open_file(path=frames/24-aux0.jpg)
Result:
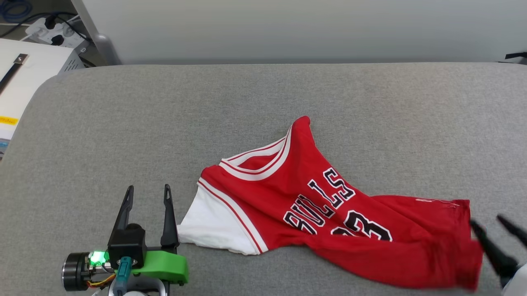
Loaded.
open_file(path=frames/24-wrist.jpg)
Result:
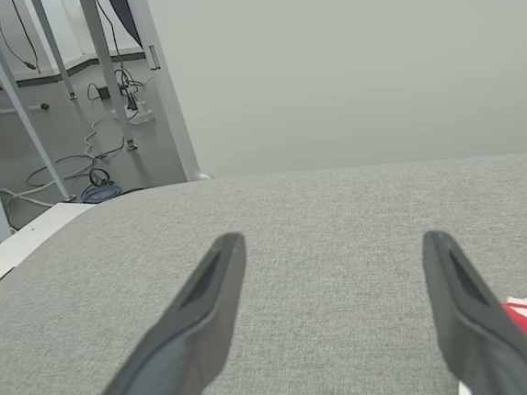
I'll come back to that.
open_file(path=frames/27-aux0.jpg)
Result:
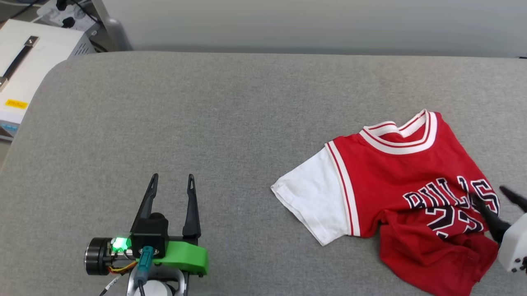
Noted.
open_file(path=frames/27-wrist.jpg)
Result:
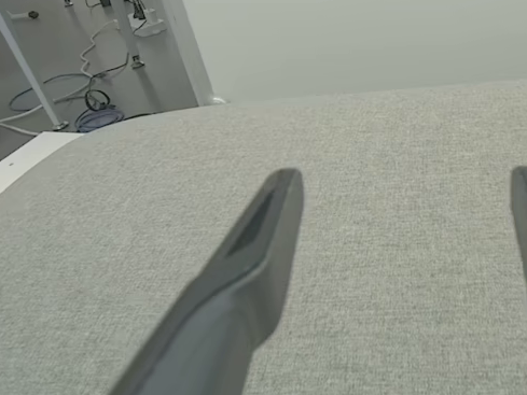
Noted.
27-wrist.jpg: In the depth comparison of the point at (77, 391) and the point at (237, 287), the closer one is the point at (237, 287).
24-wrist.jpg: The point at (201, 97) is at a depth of 28 inches.
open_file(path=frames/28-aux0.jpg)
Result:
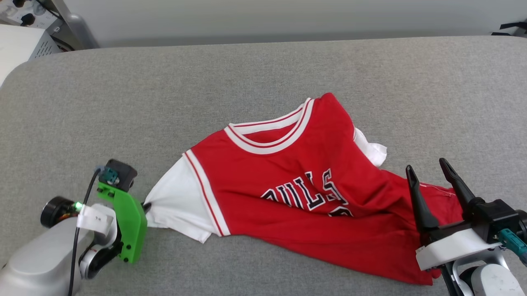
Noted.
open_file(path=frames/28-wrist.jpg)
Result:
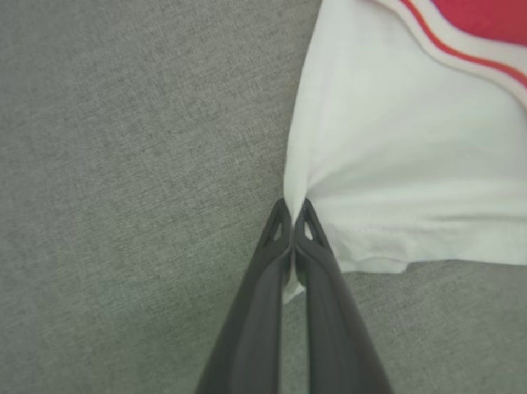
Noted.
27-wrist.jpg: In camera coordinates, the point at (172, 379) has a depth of 3 inches.
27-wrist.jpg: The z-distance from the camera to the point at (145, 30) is 77 inches.
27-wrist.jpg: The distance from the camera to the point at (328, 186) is 13 inches.
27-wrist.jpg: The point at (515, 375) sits 8 inches from the camera.
